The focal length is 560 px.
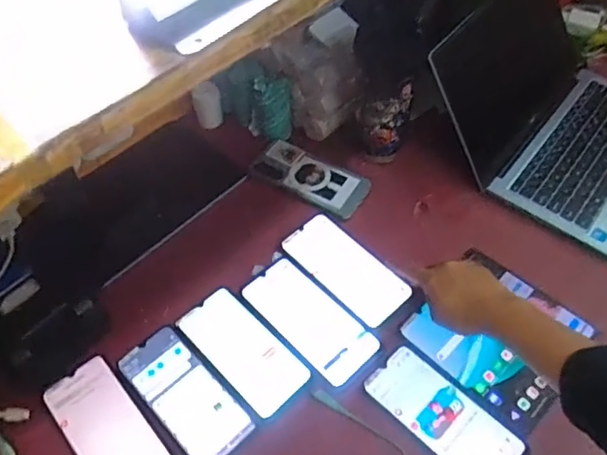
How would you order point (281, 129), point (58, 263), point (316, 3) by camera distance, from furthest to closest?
1. point (281, 129)
2. point (58, 263)
3. point (316, 3)

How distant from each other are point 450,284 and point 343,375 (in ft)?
0.494

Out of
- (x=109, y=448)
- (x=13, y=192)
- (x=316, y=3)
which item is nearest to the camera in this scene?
(x=13, y=192)

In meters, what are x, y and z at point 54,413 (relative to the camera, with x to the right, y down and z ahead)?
(-0.257, 0.193, 0.579)

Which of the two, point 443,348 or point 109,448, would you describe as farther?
point 443,348

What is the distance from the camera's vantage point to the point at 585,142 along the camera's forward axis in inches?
31.72

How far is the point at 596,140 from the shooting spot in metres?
0.808

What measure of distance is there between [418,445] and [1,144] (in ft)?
1.570

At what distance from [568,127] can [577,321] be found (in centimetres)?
32.1

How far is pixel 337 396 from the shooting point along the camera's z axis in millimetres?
589

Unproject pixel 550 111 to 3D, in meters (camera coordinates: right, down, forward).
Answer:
(0.373, -0.175, 0.844)

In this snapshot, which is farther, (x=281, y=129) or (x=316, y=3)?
(x=281, y=129)

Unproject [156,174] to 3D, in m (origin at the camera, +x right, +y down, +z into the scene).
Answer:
(-0.217, -0.078, 0.826)

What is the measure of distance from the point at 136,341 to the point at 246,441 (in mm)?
171

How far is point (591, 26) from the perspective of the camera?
972 millimetres

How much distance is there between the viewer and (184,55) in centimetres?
25.9

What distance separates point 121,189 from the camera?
789 mm

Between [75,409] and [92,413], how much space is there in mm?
19

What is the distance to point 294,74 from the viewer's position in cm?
77.9

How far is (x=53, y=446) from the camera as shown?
0.562 meters

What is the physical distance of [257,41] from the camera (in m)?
0.285

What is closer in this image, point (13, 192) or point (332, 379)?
point (13, 192)

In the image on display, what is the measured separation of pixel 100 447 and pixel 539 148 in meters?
0.672
